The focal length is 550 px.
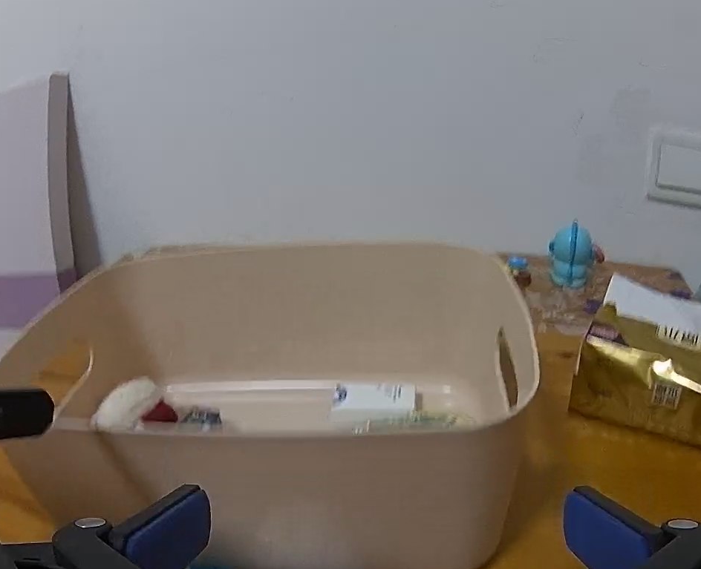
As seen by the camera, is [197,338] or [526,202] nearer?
[197,338]

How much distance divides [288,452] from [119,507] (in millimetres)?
106

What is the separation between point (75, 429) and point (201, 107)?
22.26 inches

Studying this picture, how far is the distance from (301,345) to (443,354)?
0.106m

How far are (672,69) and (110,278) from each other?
0.611 meters

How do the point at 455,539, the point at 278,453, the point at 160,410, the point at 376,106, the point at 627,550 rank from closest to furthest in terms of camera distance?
the point at 627,550 < the point at 278,453 < the point at 455,539 < the point at 160,410 < the point at 376,106

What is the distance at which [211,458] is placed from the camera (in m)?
0.212

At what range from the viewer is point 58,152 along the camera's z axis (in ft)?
2.351

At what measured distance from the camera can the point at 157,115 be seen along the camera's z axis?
709 millimetres

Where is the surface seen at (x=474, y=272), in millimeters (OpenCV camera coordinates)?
(82, -9, 364)

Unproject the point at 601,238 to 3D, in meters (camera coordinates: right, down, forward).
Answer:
(0.304, -0.063, 0.630)

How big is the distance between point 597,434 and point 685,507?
88 millimetres

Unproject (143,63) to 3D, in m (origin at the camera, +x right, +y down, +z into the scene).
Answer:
(-0.284, -0.308, 0.680)

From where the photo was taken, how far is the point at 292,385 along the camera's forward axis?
425 mm

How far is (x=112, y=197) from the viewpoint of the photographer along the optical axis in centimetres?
77.9

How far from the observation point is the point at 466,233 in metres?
0.674

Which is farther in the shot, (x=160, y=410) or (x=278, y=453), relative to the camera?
(x=160, y=410)

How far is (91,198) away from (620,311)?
0.743 metres

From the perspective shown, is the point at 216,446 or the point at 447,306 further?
the point at 447,306

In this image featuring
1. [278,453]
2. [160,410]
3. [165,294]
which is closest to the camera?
[278,453]

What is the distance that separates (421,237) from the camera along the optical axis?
0.690m

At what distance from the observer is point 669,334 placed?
1.145ft

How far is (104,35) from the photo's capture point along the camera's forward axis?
675 mm
